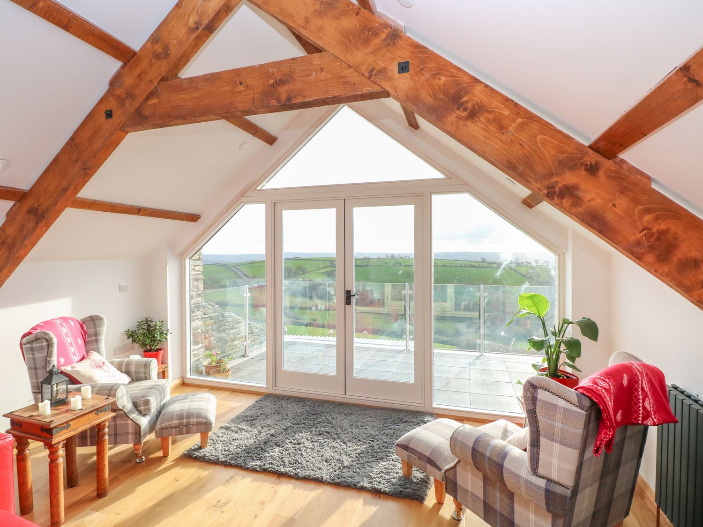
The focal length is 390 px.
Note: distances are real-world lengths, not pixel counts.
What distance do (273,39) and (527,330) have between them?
3.17 m

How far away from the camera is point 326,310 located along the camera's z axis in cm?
409

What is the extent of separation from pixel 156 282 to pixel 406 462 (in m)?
3.31

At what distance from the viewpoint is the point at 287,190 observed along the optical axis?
412 centimetres

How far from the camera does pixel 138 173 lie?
10.3ft

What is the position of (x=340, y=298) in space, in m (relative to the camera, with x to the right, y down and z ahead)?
(-0.12, 0.36, 4.02)

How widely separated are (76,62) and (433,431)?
9.81 ft

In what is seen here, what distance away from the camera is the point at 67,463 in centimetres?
250

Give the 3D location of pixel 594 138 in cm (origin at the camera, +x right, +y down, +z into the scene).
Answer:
(98, -50, 159)

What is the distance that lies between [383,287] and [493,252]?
1.08m

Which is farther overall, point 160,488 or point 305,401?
point 305,401

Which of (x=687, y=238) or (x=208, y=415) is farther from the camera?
(x=208, y=415)

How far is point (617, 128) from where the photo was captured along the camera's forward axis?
1.23 meters

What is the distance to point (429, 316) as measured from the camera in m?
3.72

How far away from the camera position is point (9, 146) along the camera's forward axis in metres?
2.30

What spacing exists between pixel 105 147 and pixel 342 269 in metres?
2.27

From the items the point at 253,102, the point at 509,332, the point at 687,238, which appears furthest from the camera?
the point at 509,332

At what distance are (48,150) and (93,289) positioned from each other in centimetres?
170

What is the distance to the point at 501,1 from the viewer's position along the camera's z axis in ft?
4.08

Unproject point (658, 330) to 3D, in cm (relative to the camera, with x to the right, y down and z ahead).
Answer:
(181, 39, 232)

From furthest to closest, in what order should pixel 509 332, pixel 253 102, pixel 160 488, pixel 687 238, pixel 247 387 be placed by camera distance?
pixel 247 387 → pixel 509 332 → pixel 160 488 → pixel 253 102 → pixel 687 238

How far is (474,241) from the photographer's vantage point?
3641mm

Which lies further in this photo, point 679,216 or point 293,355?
point 293,355
